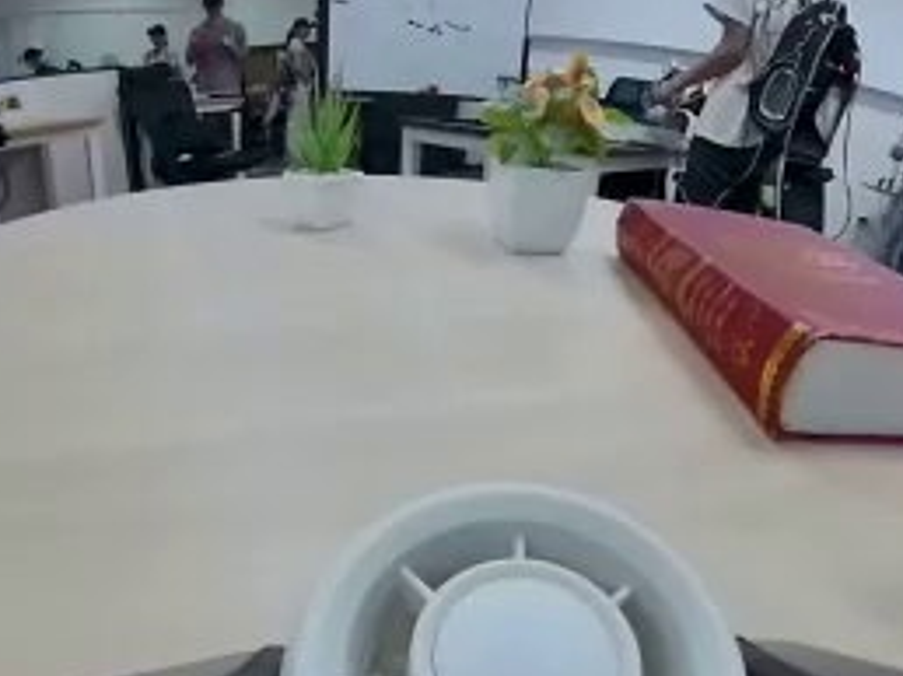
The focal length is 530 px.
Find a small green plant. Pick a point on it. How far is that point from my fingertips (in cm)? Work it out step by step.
Where the fingertips would meet: at (542, 631), depth: about 11.0 cm
Small green plant: at (547, 124), depth: about 37.2 cm
Forward = object depth - fingertip depth = 37.2 - 11.0 = 26.2 cm
Right of the fingertips: about 2.4 cm
Down from the fingertips: about -25.1 cm
Straight-line distance = sqrt(forward^2 + right^2 + down^2) = sqrt(26.2^2 + 2.4^2 + (-25.1)^2) = 36.4 cm
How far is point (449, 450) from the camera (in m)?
0.187
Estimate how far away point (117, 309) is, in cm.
26.7
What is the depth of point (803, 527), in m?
0.165
